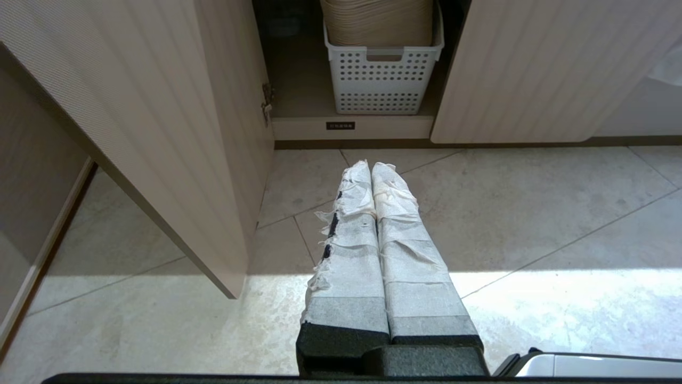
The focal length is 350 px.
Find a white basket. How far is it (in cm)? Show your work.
Location: (380, 87)
Edges: (332, 75), (439, 58)
Size in the image = sqrt((439 - 332)^2 + (75 - 58)^2) = 108 px
True size ≈ 24.1 cm
Distance = focal length * true size / size in the image = 350 * 24.1 / 108 = 78.1 cm
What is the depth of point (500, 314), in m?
0.703
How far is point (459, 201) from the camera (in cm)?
85.2
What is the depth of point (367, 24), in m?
0.715
